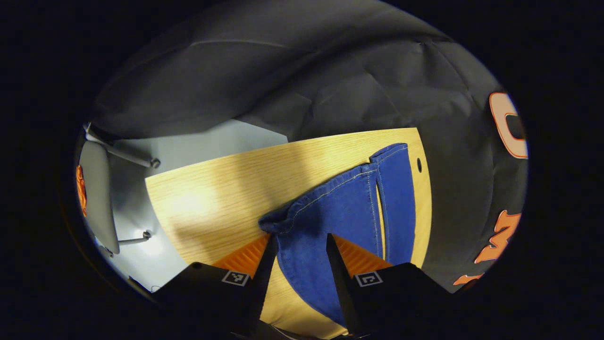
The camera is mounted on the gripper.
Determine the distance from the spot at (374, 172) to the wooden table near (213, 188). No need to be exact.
approximately 22 centimeters
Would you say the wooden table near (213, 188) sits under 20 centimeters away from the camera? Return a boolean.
true
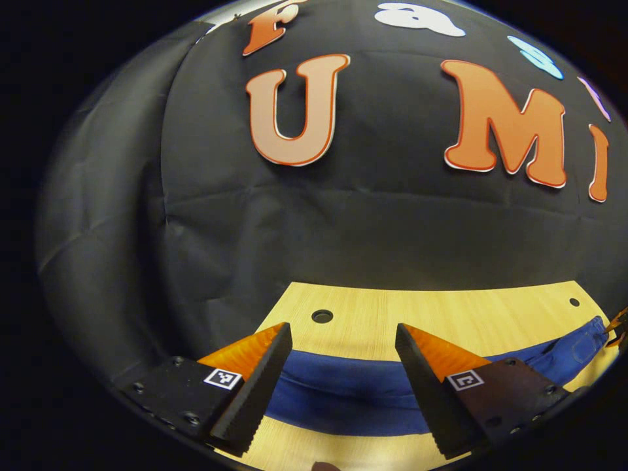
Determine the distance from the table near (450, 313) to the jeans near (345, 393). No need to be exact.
approximately 36 centimeters
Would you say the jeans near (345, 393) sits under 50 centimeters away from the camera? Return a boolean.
true
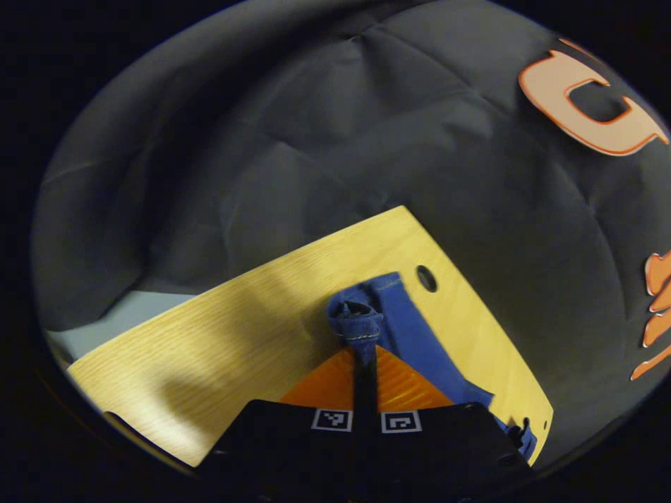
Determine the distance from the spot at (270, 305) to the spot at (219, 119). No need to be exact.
approximately 42 centimeters
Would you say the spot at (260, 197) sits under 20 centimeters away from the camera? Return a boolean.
false
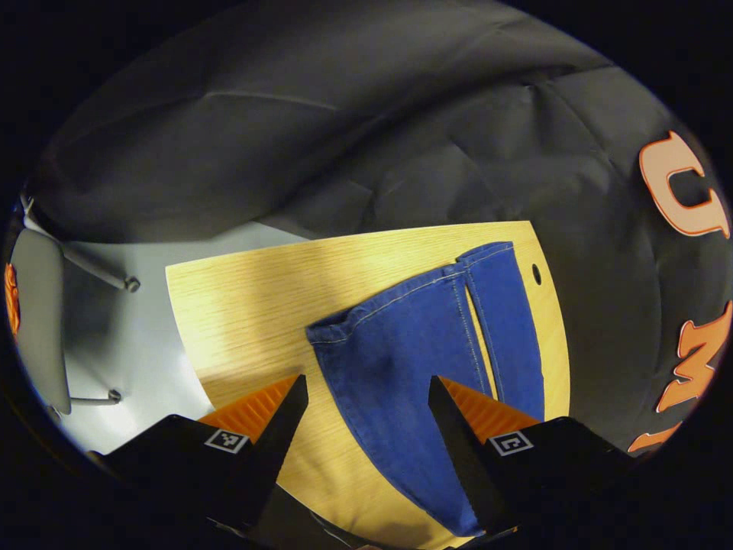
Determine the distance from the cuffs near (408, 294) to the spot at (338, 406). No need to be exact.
approximately 12 centimeters
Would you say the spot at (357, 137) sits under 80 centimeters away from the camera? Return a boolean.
true
